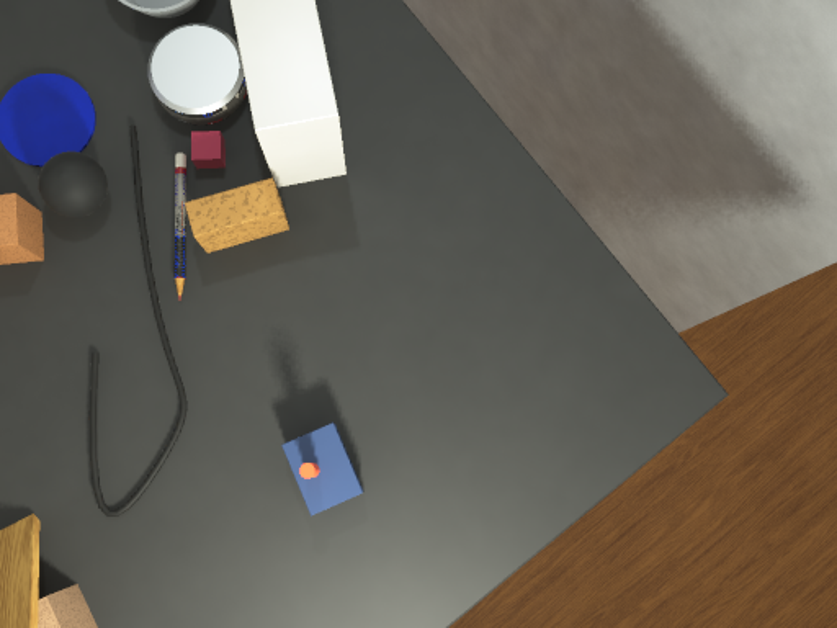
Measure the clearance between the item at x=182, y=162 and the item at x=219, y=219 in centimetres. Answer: 1.0
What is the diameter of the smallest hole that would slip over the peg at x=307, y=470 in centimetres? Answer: 1.2
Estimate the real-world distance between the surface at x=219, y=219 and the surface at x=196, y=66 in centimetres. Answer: 15.1
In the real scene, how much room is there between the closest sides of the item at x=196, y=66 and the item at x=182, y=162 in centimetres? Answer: 2.9
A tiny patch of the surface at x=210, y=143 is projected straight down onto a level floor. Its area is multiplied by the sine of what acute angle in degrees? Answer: 90
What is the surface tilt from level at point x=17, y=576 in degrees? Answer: 50
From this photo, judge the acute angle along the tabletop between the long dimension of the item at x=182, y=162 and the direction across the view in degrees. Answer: 88
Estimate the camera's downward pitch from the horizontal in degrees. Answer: 81
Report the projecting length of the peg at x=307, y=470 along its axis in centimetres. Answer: 5.4
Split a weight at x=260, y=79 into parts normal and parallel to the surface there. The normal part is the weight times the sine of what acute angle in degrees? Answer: 90
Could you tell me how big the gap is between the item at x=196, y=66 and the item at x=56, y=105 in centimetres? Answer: 5.8
